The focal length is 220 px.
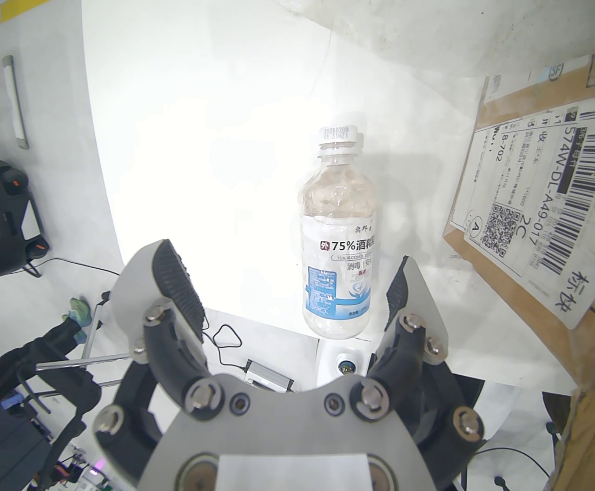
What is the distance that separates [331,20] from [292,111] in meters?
0.07

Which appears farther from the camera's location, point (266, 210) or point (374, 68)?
point (266, 210)

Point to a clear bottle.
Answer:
(338, 231)

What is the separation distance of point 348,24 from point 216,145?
15.4cm

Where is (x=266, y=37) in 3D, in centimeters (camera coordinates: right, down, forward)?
(-2.0, -17.8, 18.0)

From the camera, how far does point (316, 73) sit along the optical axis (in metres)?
0.18

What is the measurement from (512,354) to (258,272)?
1.009 ft

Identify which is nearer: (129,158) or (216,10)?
(216,10)

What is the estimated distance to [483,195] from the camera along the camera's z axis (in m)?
0.14

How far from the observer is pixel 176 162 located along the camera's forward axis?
0.25 metres

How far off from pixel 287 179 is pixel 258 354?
1158 mm

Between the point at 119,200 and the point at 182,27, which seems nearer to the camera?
the point at 182,27

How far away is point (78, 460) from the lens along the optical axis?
256.3cm

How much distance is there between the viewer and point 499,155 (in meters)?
0.13

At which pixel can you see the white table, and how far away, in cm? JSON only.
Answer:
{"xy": [210, 138], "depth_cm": 22.6}

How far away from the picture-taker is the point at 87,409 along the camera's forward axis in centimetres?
104.3

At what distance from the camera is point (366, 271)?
182mm

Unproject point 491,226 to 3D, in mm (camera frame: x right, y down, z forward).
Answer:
(125, -13, 132)

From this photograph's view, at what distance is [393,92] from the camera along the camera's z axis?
172 mm
